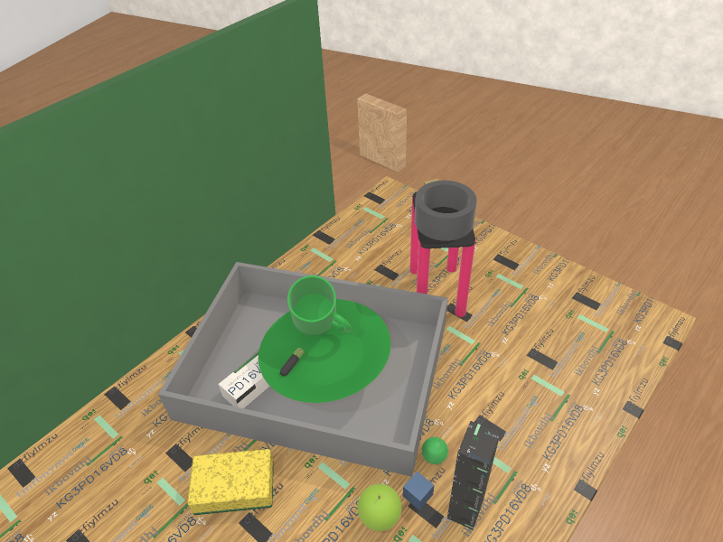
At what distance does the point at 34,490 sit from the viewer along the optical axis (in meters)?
0.887

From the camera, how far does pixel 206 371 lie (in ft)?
3.367

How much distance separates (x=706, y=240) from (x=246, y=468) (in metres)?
1.943

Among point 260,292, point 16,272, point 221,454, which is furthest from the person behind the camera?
point 260,292

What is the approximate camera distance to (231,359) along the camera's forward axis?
1044 millimetres

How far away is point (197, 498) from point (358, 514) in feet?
0.747

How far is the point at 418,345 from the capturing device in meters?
1.050

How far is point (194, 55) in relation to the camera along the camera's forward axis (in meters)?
1.083

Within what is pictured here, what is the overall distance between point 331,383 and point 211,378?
0.731 ft

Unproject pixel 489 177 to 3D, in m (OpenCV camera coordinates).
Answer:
(0.529, -0.387, 2.450)

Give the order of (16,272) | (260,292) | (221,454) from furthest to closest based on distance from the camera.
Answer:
(260,292) → (16,272) → (221,454)

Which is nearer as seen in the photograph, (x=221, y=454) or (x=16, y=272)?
(x=221, y=454)

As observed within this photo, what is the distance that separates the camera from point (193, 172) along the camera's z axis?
120.3 centimetres

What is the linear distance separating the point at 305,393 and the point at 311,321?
11.2cm

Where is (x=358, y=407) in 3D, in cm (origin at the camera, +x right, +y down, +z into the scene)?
(-0.5, 22.3, 96.5)

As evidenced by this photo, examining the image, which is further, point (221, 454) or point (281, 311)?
point (281, 311)

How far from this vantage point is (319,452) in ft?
2.968

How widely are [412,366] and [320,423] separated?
0.187 m

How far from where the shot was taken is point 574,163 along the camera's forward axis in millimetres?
2500

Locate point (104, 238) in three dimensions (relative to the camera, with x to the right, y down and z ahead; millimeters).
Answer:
(-480, -60, 1107)

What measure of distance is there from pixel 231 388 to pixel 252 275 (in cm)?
24.3

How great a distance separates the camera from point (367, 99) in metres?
2.386
